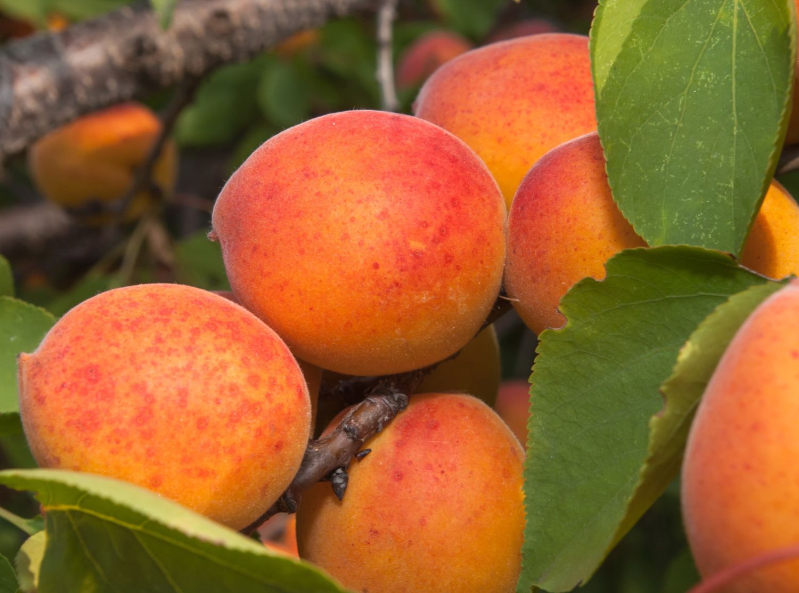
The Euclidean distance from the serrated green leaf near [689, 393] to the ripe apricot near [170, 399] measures 3.2 inches.
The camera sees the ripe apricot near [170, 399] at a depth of 8.5 inches.
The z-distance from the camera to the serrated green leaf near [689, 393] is 8.2 inches.
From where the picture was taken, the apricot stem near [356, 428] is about 9.9 inches away.
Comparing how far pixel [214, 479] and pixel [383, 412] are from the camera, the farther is pixel [383, 412].
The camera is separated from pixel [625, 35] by 9.5 inches.
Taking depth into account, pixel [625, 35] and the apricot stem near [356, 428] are 3.4 inches apart.
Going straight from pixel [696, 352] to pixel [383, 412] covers 2.8 inches.
